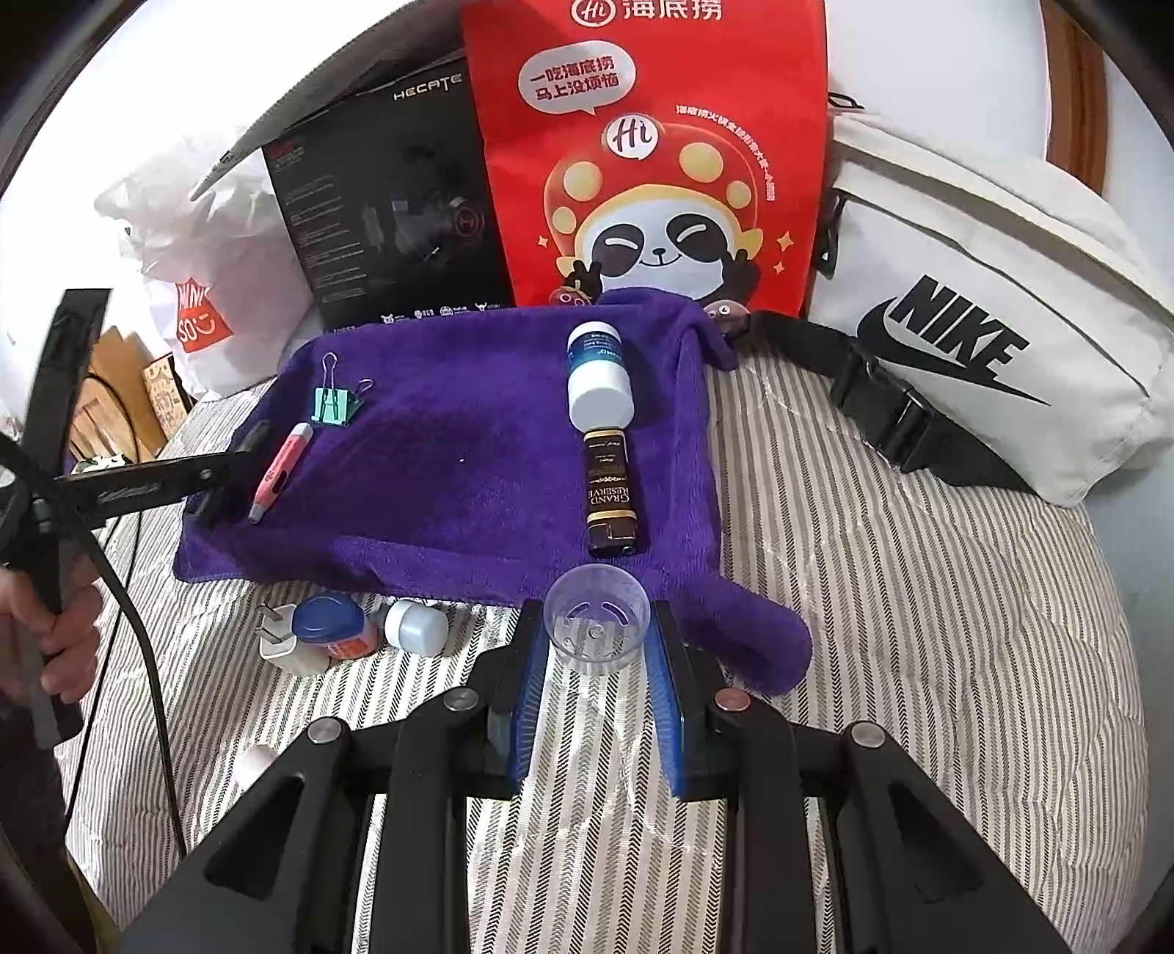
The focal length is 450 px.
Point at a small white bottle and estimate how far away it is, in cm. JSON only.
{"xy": [596, 385], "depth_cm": 23.5}
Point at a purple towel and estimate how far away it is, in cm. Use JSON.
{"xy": [450, 492], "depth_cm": 24.3}
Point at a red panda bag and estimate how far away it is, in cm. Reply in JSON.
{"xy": [654, 137], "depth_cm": 21.8}
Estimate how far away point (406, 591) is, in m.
0.192
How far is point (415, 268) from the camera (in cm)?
32.6
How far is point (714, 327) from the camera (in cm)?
27.0
